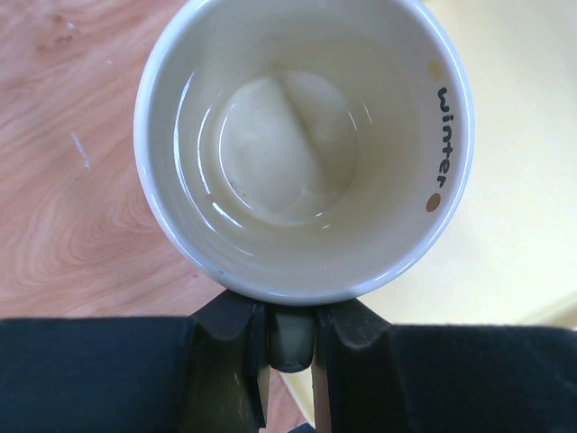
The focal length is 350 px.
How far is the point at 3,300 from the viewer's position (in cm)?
20.5

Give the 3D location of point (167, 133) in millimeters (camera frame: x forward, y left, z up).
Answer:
(96, 35, 24)

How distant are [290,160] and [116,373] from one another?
122mm

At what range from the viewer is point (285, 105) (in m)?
0.143

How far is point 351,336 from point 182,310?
192 mm

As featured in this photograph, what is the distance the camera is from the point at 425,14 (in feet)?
0.282

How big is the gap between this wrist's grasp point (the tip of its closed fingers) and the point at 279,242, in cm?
2.8

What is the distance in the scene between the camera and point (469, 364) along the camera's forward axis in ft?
0.104

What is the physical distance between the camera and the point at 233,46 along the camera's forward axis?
106 millimetres

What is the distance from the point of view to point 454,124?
3.56 inches

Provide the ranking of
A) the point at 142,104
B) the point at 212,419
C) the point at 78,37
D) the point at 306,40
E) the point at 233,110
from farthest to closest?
1. the point at 78,37
2. the point at 233,110
3. the point at 306,40
4. the point at 142,104
5. the point at 212,419

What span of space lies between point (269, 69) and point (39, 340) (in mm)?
115

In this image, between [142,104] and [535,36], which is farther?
[535,36]

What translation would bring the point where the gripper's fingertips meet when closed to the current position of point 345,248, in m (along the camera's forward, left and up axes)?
(-0.039, -0.017, 0.010)

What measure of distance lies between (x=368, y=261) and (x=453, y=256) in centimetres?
14.0

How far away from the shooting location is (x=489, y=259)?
0.709 ft

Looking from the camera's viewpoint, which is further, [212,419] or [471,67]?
[471,67]

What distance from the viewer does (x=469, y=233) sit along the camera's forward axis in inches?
8.43

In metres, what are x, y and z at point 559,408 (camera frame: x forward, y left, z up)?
(0.029, -0.022, -0.016)

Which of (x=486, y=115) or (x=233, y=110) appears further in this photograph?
(x=486, y=115)

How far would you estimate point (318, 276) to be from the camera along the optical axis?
99 millimetres

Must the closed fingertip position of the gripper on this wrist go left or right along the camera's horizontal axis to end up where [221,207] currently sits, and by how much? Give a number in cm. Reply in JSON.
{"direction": "left", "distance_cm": 2.5}

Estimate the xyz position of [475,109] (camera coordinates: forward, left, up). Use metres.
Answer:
(0.208, -0.108, 0.066)

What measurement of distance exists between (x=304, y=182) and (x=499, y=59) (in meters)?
0.155

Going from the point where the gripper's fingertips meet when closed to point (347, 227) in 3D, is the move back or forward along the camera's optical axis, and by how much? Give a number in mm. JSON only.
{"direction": "back", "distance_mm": 27}

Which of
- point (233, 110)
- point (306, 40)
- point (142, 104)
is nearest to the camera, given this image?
point (142, 104)

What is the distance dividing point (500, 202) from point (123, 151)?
22.7cm
